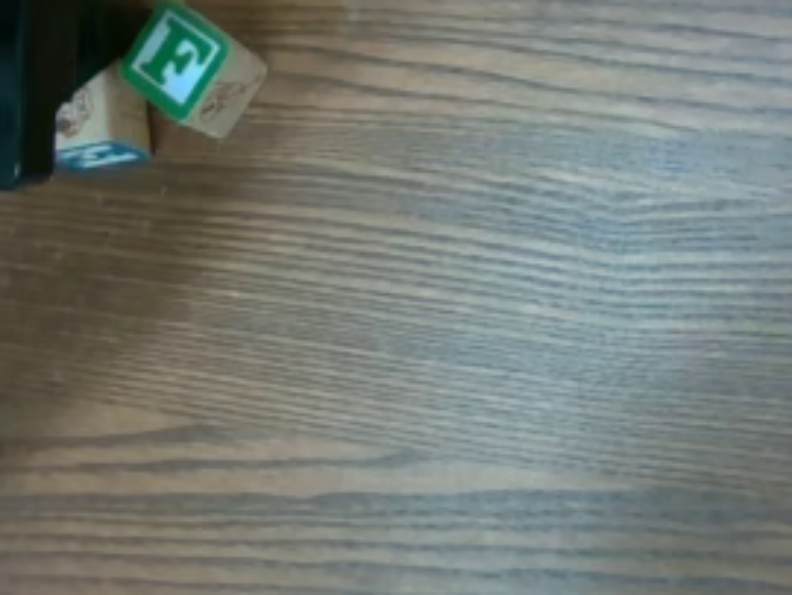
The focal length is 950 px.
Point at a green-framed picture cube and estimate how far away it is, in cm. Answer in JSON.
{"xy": [192, 68], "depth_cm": 29.8}
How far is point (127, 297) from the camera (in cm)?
34.1
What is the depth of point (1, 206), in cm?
35.3
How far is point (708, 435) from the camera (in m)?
0.292
